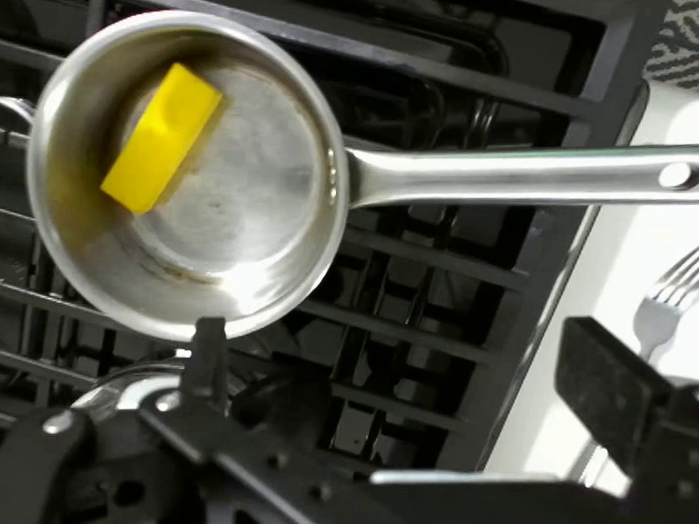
Question: Ranking the yellow block at (161, 138) and the fork at (664, 305) by distance from the camera, which comes out farther? Reply in plain English.
Answer: Given the yellow block at (161, 138) and the fork at (664, 305), the farther one from the lens is the fork.

Question: From where this photo was taken, how far away is the surface at (484, 34), in metres? Reply in plain English.
Answer: The surface at (484, 34) lies at roughly 0.368m from the camera.

Question: Which is the closer of the two, the surface at (510, 25) or the surface at (188, 26)? Reply in plain English.
Answer: Between the surface at (510, 25) and the surface at (188, 26), the one that comes first in depth is the surface at (188, 26).

Question: Please determine how far apart the surface at (119, 258) and the yellow block at (161, 138) are. [metres] Reply in plain English.
Answer: The yellow block at (161, 138) lies at a distance from the surface at (119, 258) of about 0.072m.

Question: Where along the depth axis is the surface at (119, 258), counting from the camera, in metres? Reply in plain English.
Answer: Seen from the camera, the surface at (119, 258) lies at a depth of 0.337m.

Question: What depth would a depth sensor at the camera report for the surface at (496, 379), in metres? Reply in plain English.
Answer: The surface at (496, 379) has a depth from the camera of 0.387m.

Question: What's the depth of the surface at (286, 144) in this frame, in metres? Reply in plain English.
Answer: The range from the camera to the surface at (286, 144) is 0.353m.

